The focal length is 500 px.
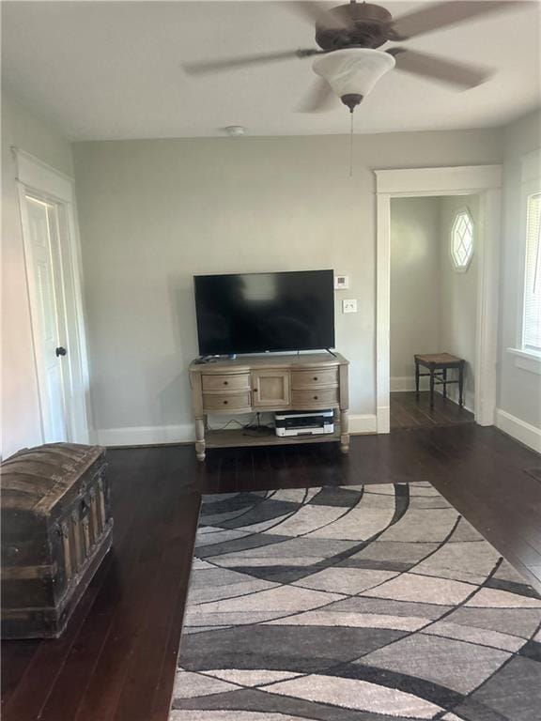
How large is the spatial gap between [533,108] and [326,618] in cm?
374

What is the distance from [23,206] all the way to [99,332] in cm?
142

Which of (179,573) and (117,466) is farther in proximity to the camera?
(117,466)

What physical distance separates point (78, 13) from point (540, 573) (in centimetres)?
325

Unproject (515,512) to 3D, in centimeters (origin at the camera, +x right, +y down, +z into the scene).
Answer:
(146, 90, 299)

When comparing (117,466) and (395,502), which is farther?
(117,466)

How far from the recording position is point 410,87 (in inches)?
122

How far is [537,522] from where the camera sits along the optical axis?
9.38ft

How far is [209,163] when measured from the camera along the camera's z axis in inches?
164

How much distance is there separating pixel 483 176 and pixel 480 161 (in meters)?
0.13

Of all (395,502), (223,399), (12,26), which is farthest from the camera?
(223,399)

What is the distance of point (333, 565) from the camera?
2514 mm

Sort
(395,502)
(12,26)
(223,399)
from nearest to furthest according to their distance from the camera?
1. (12,26)
2. (395,502)
3. (223,399)

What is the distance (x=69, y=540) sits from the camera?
2.25 meters

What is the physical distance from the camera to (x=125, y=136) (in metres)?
3.98

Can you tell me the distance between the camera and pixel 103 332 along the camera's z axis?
431cm

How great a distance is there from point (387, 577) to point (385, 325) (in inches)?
97.7

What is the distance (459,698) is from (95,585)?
5.55 ft

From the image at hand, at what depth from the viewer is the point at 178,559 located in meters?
2.64

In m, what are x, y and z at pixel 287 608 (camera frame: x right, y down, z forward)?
(0.08, 1.09, 2.20)

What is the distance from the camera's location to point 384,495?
3295 millimetres

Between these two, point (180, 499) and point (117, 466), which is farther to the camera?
point (117, 466)

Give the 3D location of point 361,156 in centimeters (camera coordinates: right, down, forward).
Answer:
(76, -172, 422)
